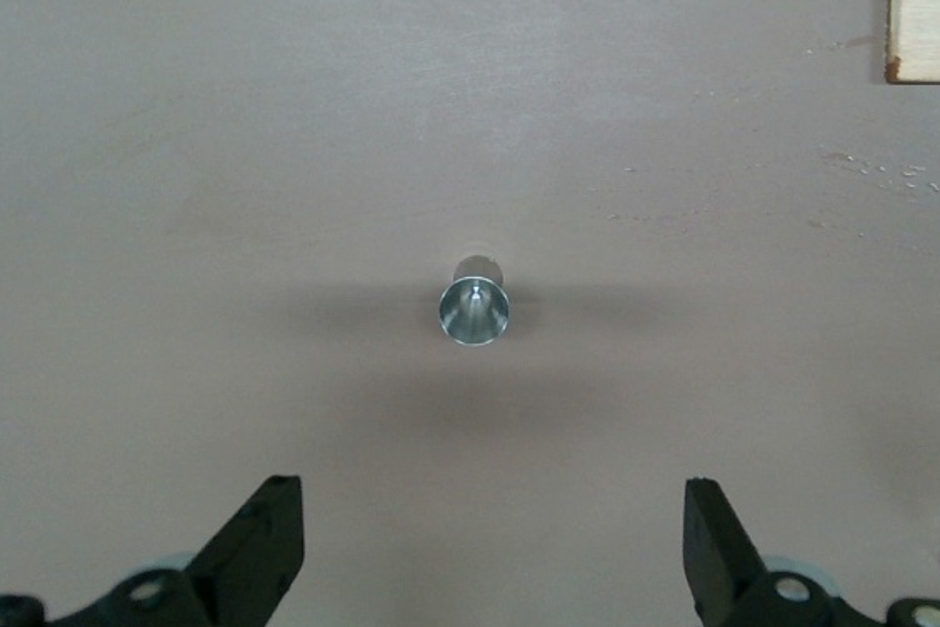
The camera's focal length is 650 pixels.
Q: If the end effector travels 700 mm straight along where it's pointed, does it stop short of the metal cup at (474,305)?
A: no
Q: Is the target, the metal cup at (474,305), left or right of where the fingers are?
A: left
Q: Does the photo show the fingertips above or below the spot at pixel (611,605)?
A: above
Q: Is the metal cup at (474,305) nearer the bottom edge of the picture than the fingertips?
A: no
